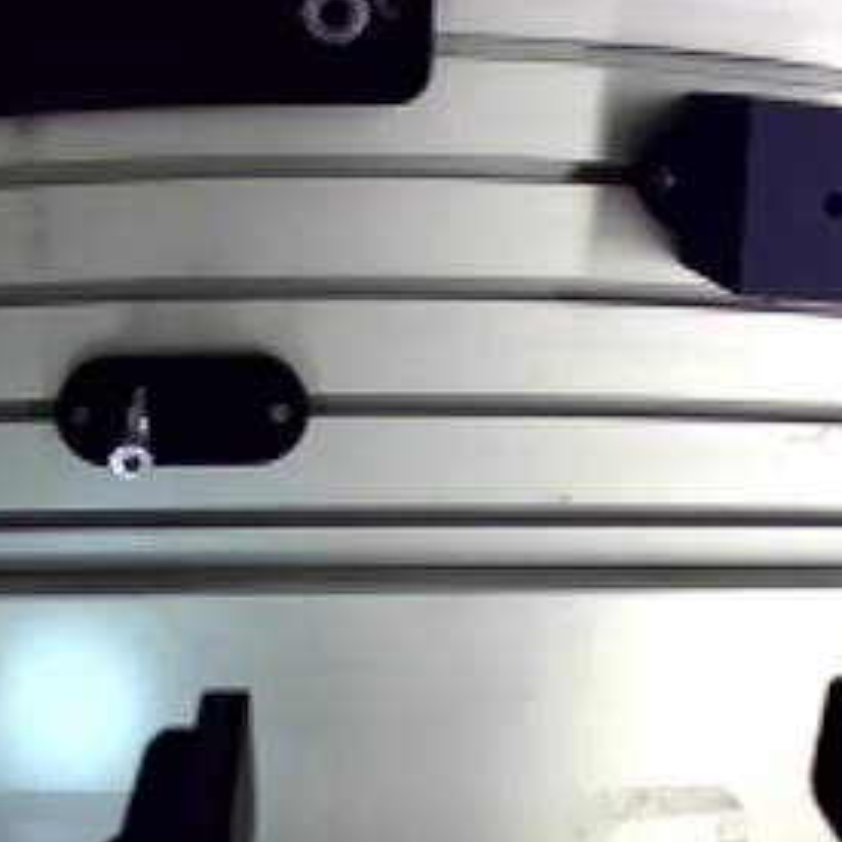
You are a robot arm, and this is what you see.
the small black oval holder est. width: 4.6 cm
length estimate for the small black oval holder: 10.6 cm
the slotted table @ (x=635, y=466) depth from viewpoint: 50.2 cm
